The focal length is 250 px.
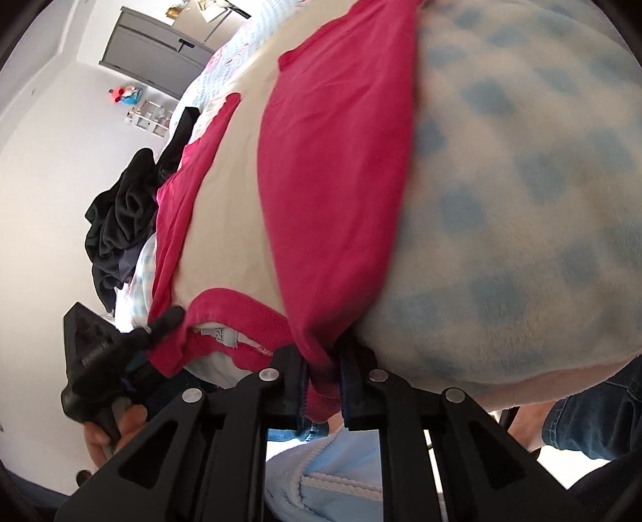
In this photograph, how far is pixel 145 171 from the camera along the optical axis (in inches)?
17.42

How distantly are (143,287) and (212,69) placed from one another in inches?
41.95

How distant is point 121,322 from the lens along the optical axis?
20.99 inches

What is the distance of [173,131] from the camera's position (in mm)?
1176

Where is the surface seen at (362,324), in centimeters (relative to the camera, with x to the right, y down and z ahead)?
(1.6, 2.4, 9.3)

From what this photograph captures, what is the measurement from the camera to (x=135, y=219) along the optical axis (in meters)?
0.412

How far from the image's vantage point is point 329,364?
0.088 meters

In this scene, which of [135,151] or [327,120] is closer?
[327,120]

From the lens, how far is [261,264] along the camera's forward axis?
0.132 metres

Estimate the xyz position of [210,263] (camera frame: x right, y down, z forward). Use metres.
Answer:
(-0.080, 0.002, 0.170)

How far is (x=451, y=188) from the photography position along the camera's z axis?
6.9 centimetres

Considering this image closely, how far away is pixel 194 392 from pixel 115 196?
0.594 m

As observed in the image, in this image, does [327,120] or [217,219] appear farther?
[217,219]

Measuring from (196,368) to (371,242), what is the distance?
0.613 ft

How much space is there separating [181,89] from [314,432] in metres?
3.512

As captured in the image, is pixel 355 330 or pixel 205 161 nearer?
pixel 355 330

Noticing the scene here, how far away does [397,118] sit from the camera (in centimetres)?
7.9

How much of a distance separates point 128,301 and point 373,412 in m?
0.458

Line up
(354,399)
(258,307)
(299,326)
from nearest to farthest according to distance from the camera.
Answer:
1. (354,399)
2. (299,326)
3. (258,307)

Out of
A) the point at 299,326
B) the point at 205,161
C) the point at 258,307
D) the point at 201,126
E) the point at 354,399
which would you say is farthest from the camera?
the point at 201,126

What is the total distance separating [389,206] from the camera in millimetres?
79

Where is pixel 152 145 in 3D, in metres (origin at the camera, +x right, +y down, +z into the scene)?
(-1.904, -1.315, 2.159)

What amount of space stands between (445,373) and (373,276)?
43mm
